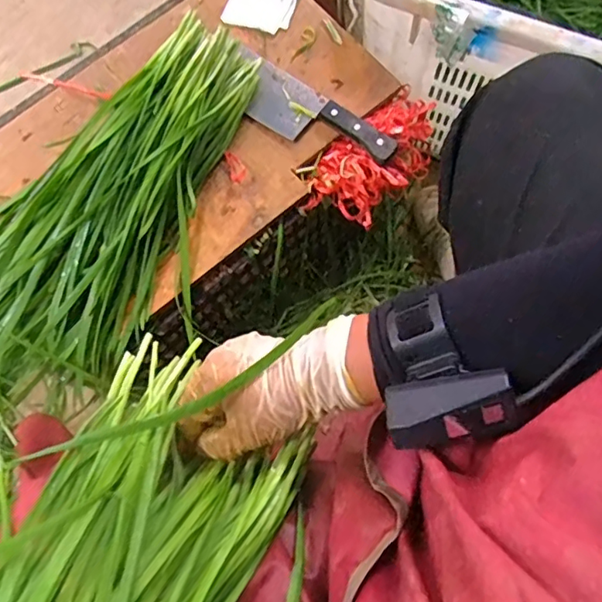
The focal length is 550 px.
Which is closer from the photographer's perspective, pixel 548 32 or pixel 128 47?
pixel 548 32

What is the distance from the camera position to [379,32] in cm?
71.1

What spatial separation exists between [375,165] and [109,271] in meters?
0.311

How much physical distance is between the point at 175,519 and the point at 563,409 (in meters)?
0.240

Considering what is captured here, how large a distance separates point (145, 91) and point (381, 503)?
1.540 ft

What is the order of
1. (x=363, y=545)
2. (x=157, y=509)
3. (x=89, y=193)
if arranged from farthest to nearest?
1. (x=89, y=193)
2. (x=157, y=509)
3. (x=363, y=545)

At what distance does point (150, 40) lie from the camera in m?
0.689

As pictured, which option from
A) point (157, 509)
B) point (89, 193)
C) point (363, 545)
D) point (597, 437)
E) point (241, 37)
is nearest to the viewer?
point (597, 437)

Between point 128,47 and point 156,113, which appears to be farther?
point 128,47

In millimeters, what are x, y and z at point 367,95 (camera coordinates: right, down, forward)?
(79, -245, 651)

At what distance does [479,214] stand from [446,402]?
247 mm

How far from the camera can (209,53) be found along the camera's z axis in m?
0.588

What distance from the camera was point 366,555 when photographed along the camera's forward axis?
0.318 m

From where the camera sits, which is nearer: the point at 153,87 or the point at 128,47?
the point at 153,87

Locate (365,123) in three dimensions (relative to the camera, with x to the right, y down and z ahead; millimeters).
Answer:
(74, -203, 625)

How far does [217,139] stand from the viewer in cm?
61.8

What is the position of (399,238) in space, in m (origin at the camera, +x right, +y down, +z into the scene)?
(0.164, -0.103, 0.906)

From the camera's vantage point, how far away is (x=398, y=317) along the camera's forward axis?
33.9 cm

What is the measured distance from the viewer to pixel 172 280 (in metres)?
0.593

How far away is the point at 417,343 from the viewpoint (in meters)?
0.329

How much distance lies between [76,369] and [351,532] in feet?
1.156

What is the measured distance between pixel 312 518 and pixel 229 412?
102 millimetres

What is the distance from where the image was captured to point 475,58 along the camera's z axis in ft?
2.191
